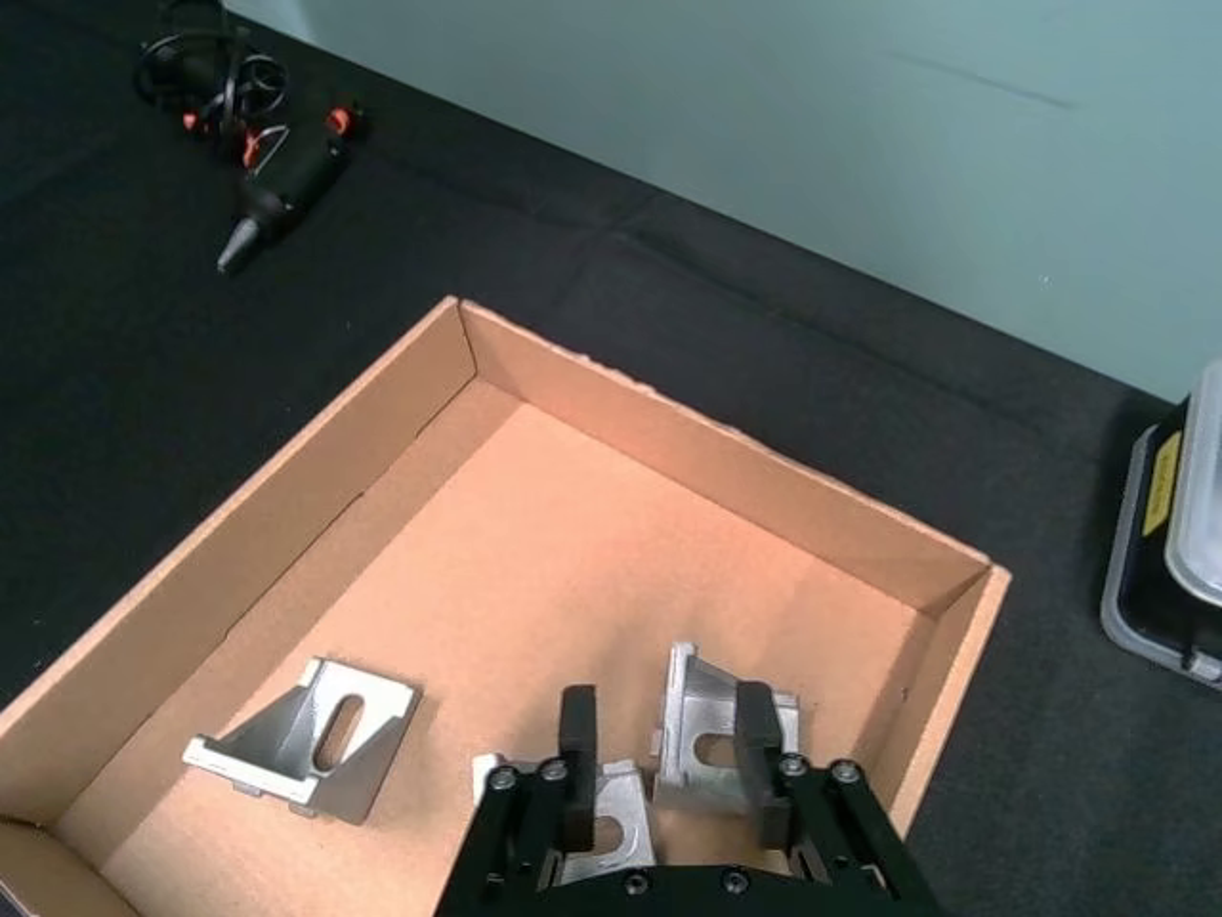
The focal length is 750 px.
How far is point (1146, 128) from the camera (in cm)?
46.0
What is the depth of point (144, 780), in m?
0.22
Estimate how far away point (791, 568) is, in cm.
25.2
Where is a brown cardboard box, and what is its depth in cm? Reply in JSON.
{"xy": [503, 524], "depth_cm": 26.2}
